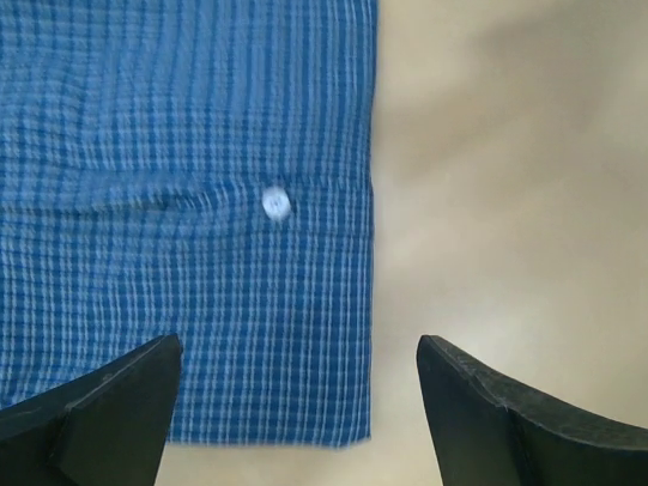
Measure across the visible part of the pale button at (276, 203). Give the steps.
Actual span ≈ 1.6 cm
Opposite edges: (276, 187), (276, 220)
Span in pixels = 220 - 187 = 33 px
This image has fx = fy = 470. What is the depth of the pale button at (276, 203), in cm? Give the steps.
Distance from the camera = focal length × actual span / span in pixels = 470 × 1.6 / 33 = 22.8 cm
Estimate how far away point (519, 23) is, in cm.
25.3
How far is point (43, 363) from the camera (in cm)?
23.4
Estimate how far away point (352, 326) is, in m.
0.235
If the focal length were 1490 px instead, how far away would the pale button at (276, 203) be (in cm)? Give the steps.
Distance from the camera = focal length × actual span / span in pixels = 1490 × 1.6 / 33 = 72.2 cm
